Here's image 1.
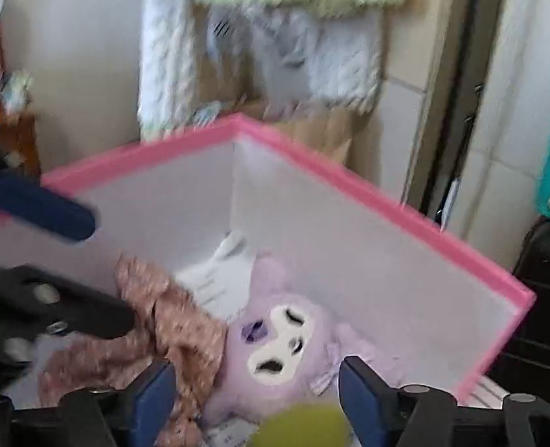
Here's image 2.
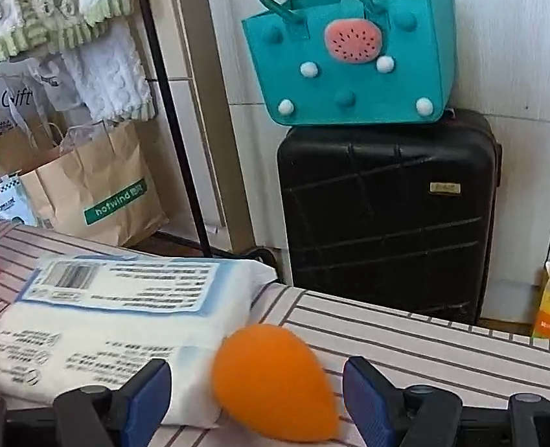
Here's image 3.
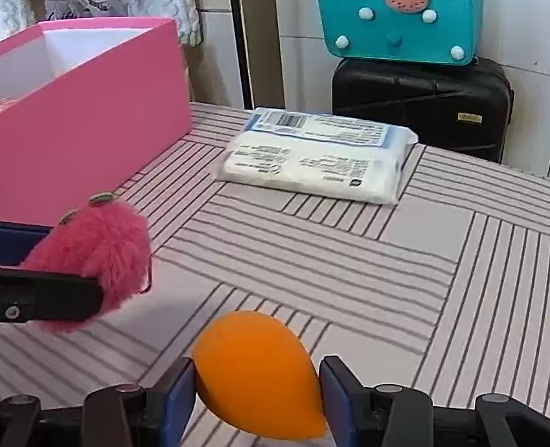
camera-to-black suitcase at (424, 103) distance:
83 cm
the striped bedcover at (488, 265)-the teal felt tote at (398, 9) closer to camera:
the striped bedcover
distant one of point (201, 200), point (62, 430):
point (201, 200)
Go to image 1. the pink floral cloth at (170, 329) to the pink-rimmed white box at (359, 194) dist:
11 cm
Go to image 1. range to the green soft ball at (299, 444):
20 cm
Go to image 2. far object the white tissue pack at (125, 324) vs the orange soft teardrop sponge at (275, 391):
the white tissue pack
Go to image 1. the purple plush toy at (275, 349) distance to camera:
24 cm
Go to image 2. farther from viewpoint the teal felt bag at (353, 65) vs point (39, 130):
point (39, 130)
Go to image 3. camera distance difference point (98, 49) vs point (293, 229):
11 cm
